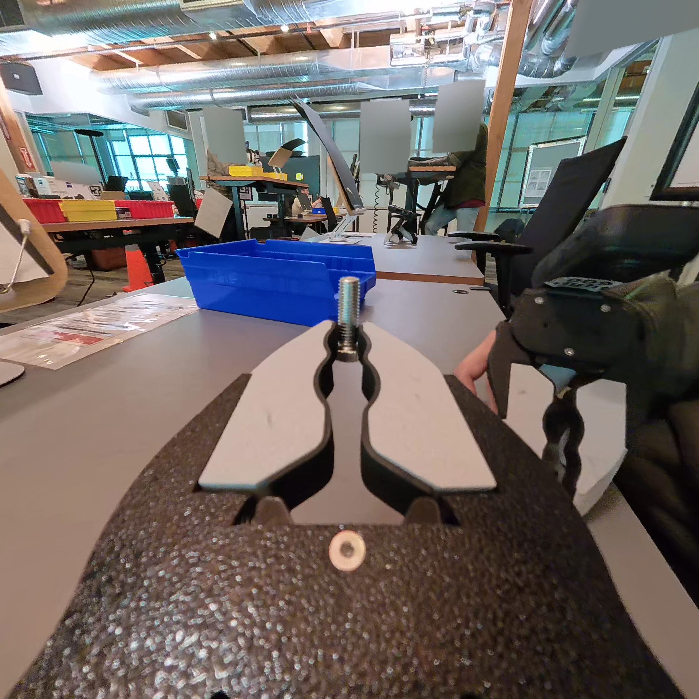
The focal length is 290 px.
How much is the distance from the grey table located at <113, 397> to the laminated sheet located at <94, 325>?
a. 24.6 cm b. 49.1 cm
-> a
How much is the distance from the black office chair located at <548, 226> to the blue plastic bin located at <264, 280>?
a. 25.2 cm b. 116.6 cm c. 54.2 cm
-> b
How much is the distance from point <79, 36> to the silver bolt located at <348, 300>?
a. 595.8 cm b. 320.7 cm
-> a
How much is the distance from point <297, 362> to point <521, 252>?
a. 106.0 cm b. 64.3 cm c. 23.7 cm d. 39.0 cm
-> a
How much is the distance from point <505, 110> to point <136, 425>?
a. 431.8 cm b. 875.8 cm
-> a
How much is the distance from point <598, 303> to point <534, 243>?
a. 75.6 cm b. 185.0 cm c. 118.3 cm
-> c
